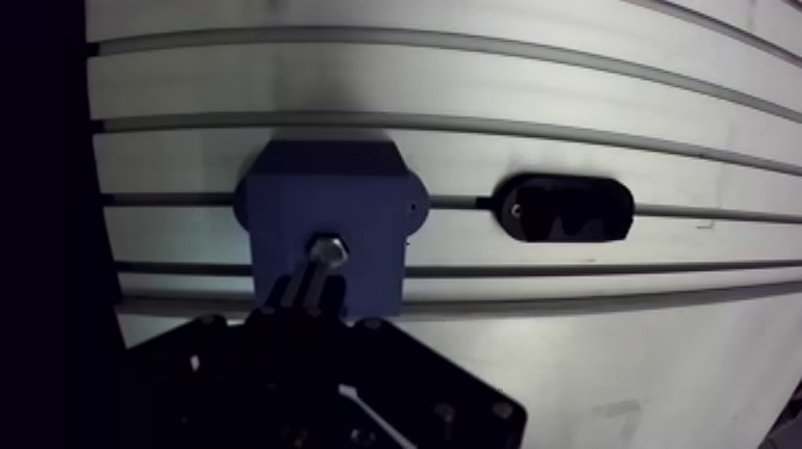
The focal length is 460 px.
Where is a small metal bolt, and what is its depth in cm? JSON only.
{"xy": [324, 246], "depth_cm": 21.1}
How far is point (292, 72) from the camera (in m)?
0.244
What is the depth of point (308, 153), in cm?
23.3
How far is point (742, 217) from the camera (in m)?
0.326
